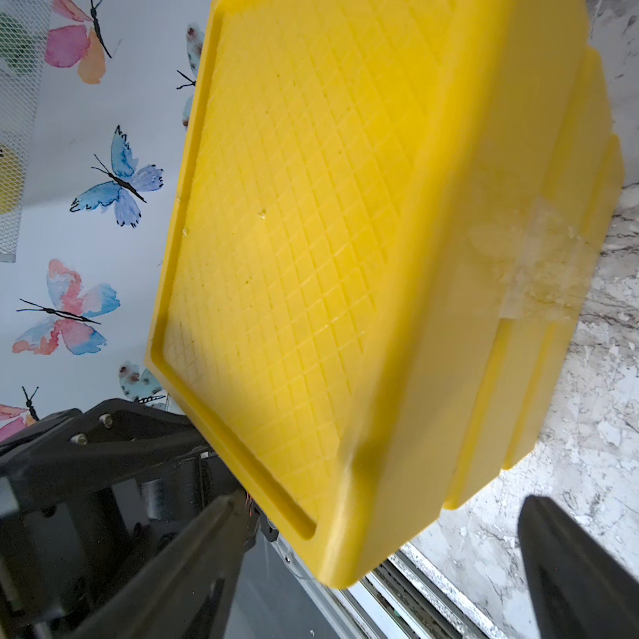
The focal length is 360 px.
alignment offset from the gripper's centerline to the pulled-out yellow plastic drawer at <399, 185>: 0.01 metres to the right, 0.07 metres up
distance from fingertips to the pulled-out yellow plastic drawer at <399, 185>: 0.09 metres
